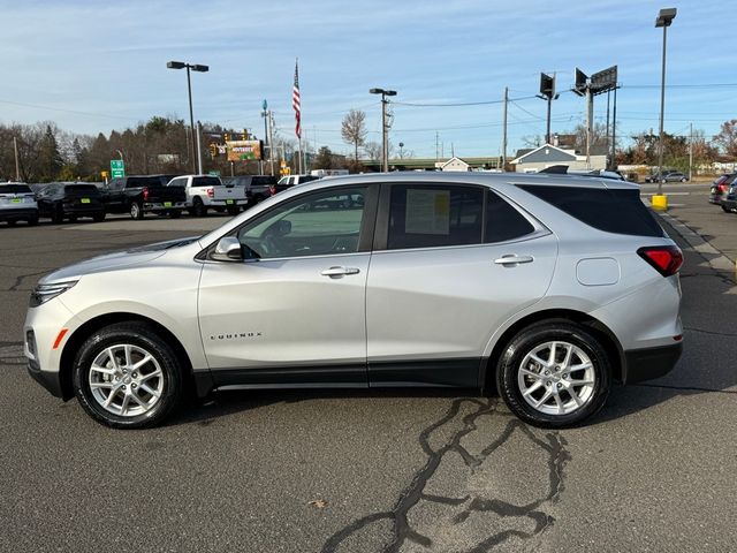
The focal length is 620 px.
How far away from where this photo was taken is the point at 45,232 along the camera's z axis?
2178cm

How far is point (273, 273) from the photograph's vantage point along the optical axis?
13.4 feet

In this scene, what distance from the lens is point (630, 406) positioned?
4586 millimetres

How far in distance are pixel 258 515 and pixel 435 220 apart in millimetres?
2167

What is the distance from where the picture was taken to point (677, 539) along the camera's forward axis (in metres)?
2.93

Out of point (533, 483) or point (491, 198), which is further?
point (491, 198)

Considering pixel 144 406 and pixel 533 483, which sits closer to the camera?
pixel 533 483

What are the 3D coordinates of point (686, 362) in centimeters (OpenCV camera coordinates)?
(289, 78, 562)

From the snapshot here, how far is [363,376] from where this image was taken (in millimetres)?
4160

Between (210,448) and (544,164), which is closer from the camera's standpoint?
(210,448)

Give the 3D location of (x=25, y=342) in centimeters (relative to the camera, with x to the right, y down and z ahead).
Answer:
(-243, 47, 438)

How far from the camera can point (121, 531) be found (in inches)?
121

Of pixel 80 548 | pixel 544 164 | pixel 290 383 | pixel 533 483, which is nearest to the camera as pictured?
pixel 80 548

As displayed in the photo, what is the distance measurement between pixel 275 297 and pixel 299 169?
62834 mm

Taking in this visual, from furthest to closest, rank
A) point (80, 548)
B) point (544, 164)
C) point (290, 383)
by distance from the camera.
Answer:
point (544, 164) > point (290, 383) > point (80, 548)

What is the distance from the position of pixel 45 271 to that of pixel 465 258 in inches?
408

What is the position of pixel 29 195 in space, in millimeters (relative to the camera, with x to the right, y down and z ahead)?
(-13739, -3289, 25062)

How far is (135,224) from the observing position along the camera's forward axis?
2494 cm

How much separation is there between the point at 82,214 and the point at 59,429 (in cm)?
2453

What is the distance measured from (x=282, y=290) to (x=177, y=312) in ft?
2.35

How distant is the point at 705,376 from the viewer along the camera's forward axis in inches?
206

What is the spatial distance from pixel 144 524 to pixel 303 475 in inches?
36.0

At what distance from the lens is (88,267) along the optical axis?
4.32 m
